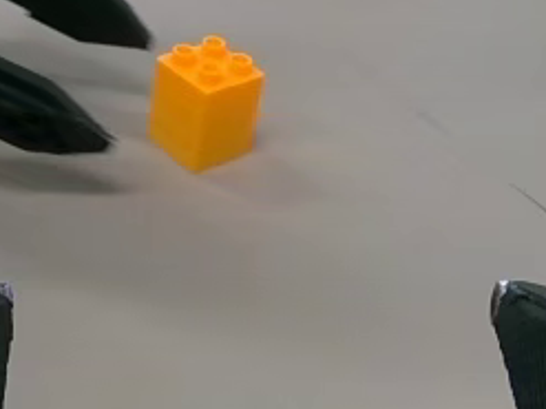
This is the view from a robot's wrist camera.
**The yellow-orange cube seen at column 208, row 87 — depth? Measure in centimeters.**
~33 cm

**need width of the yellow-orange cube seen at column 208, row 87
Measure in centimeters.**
~4 cm

